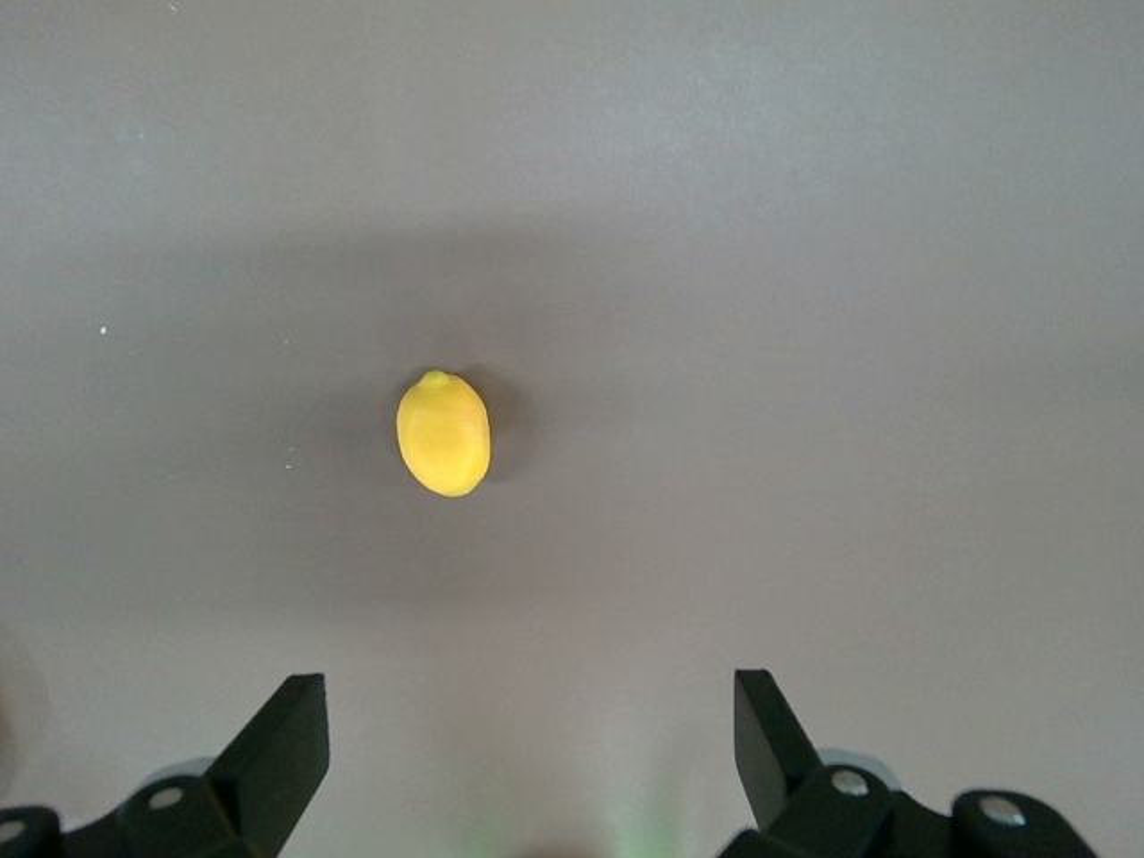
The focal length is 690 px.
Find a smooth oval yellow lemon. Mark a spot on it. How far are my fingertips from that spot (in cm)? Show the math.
Where the fingertips would meet: at (531, 683), depth ≈ 16.4 cm
Smooth oval yellow lemon: at (442, 419), depth ≈ 46.6 cm
Forward = object depth - fingertip depth = 46.6 - 16.4 = 30.2 cm
Right of the fingertips ≈ -7.9 cm
Down from the fingertips ≈ -6.8 cm
Straight-line distance = √(forward² + right² + down²) = √(30.2² + (-7.9)² + (-6.8)²) = 31.9 cm
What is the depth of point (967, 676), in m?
0.588
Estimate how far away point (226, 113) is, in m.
0.444
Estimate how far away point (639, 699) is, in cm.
60.1
